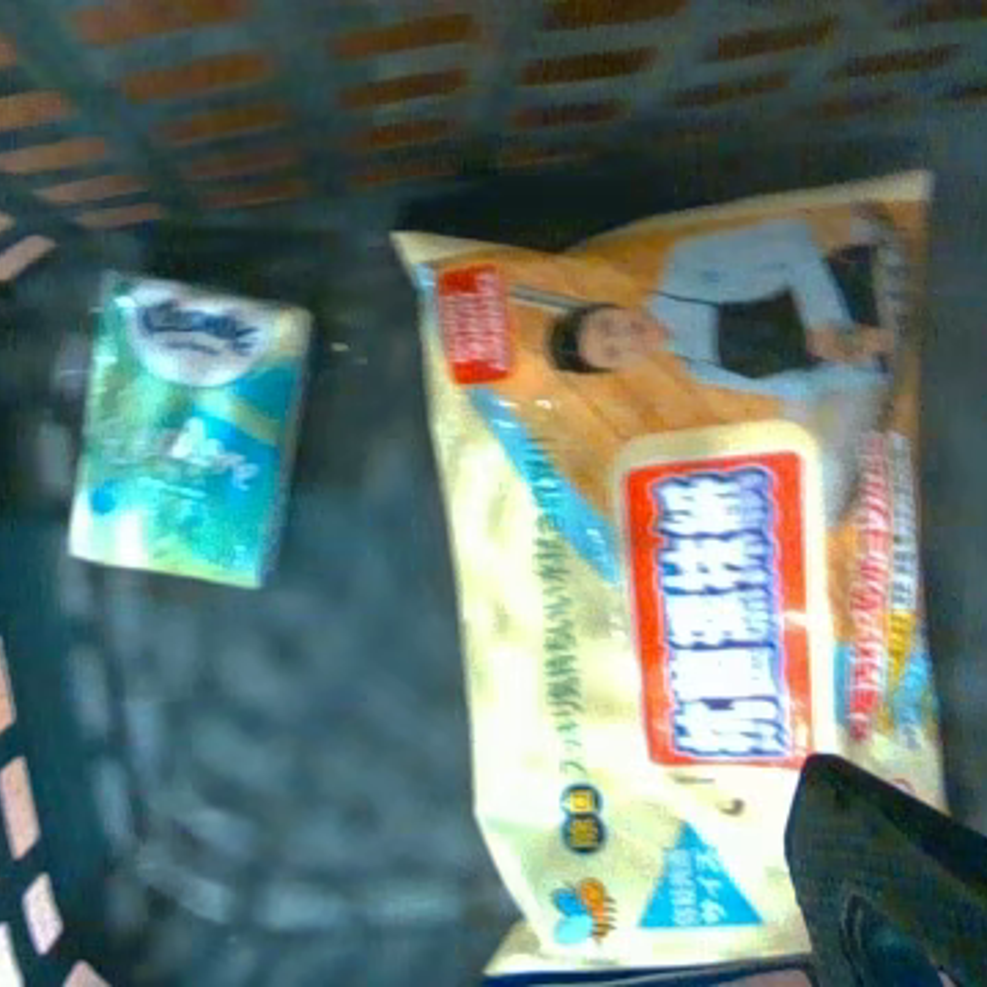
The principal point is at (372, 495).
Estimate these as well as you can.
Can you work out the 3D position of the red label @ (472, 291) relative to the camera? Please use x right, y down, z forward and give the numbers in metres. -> 0.025, -0.049, 0.215
